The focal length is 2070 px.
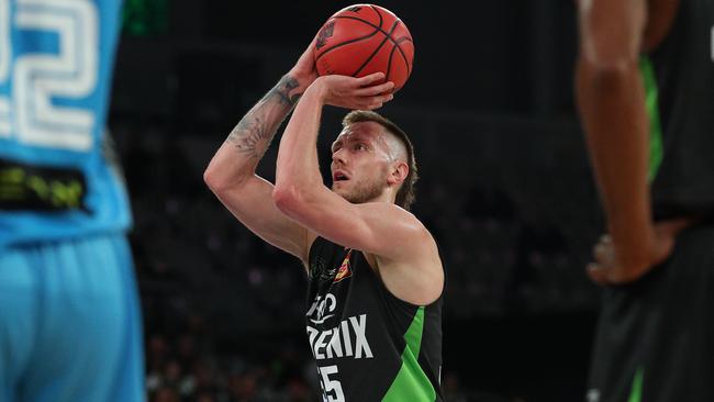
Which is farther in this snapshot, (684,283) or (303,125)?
(303,125)

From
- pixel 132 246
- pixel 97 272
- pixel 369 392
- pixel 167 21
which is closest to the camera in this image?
pixel 97 272

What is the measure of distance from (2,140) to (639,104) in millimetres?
1277

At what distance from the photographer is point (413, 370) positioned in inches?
312

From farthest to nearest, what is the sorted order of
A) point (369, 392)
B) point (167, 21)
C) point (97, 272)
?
point (167, 21) > point (369, 392) > point (97, 272)

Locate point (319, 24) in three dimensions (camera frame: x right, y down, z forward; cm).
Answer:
(-68, -314, 3694)

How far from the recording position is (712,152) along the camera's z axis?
15.3 feet

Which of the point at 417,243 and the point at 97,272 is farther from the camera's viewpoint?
the point at 417,243

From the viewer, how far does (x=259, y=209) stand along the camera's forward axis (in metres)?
8.95

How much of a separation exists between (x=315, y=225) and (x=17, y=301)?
3.99m

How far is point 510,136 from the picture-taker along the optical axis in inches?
1599

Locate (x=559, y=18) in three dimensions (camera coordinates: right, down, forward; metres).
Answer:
(4.08, -3.68, 41.72)

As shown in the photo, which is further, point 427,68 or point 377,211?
point 427,68

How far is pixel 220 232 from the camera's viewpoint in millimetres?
32187

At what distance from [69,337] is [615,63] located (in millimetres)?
1201

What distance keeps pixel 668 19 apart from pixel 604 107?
1.22 ft

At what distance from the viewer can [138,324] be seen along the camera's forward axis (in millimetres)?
4246

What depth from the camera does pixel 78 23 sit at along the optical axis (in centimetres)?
411

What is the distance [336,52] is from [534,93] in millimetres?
33862

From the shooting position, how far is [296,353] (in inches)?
1048

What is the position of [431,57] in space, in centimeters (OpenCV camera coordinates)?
(144, -278, 4019)

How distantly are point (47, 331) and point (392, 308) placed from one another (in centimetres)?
419

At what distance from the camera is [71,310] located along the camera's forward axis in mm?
3914
